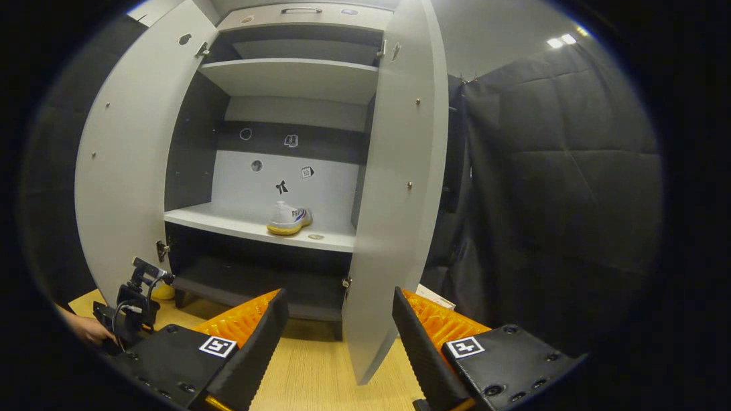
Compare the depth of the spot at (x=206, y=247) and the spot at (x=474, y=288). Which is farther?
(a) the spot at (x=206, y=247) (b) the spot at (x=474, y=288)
b
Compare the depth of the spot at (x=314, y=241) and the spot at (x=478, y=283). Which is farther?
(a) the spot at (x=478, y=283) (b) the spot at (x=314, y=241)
a
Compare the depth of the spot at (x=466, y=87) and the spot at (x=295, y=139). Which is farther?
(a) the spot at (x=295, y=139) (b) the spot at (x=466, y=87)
b
